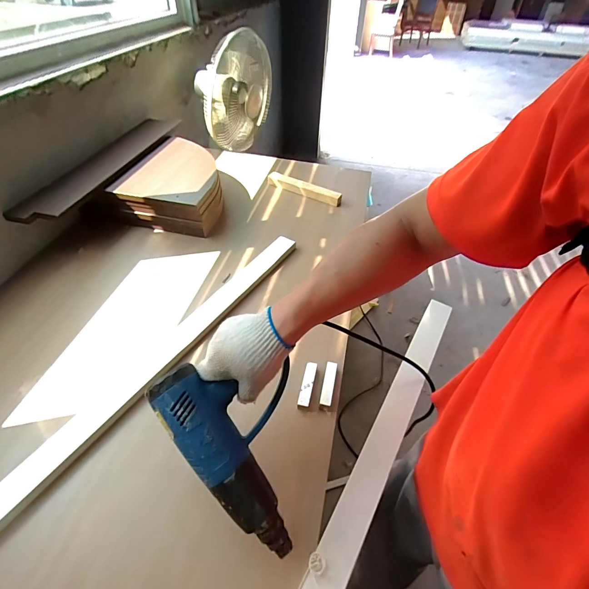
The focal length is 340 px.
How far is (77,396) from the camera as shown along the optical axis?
0.587 m

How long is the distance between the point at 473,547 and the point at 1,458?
26.31 inches

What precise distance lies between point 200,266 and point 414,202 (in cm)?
59.6

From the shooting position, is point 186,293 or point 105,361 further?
point 186,293

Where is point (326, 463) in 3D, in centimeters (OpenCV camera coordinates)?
(5.1, 27.1, 54.1)

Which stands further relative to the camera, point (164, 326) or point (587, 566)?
point (164, 326)

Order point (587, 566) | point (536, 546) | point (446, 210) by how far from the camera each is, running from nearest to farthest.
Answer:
point (587, 566) < point (536, 546) < point (446, 210)

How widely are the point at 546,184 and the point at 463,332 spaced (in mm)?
1812

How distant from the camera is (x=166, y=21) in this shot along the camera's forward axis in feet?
4.461

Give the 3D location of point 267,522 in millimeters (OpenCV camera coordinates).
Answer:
(-34, 283, 417)

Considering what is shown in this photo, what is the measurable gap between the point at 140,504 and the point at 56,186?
824 millimetres

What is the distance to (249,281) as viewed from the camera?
2.582 ft

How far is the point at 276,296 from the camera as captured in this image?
788 mm

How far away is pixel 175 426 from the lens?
41.8 cm

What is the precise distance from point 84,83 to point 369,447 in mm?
1154

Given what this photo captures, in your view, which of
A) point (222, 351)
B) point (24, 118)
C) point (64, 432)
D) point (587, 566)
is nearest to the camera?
point (587, 566)

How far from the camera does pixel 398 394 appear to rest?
0.616 metres

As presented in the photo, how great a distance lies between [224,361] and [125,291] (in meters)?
0.468

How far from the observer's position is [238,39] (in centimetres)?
118.5

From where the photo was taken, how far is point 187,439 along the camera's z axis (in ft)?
1.358

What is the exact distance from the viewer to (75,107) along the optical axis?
2.986 feet

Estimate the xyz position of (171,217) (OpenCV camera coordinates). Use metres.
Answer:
(-0.331, -0.206, 0.904)
